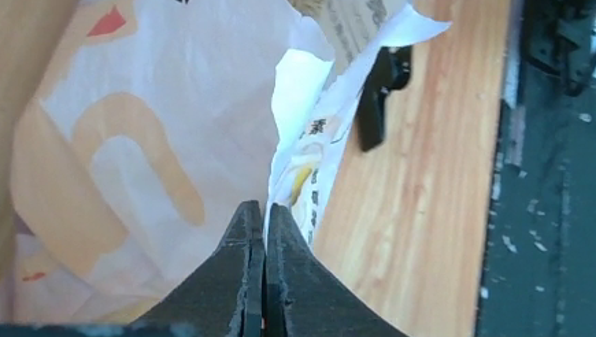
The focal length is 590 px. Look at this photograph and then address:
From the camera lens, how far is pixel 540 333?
409mm

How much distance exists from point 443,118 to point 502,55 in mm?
98

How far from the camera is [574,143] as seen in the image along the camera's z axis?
0.49 meters

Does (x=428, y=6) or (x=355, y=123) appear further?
(x=428, y=6)

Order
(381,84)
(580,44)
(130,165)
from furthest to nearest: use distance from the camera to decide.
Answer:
(580,44) > (381,84) > (130,165)

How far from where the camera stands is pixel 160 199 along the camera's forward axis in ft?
0.58

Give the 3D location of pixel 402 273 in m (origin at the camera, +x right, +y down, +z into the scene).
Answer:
(0.065, 0.066, 0.381)

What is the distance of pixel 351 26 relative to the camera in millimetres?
170

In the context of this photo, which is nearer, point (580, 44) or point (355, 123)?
point (355, 123)

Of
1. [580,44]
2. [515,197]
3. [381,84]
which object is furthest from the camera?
[580,44]

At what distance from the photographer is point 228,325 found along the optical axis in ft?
0.26

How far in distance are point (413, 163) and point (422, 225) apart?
0.142ft

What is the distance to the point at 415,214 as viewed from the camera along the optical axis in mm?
401

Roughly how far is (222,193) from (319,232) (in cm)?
20.8

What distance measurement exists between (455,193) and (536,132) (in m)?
0.10

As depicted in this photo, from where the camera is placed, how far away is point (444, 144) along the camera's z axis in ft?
1.42

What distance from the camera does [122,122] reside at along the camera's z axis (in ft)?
0.61

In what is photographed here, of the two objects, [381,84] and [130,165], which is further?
[381,84]

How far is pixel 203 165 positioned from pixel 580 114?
1.406ft

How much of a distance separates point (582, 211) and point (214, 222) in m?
0.38

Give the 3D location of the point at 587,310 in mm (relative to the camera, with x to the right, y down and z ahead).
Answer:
(204, 100, 432)

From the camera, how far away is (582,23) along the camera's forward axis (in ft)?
1.76

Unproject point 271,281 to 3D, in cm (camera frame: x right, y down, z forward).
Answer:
(-0.4, 1.8, 9.6)
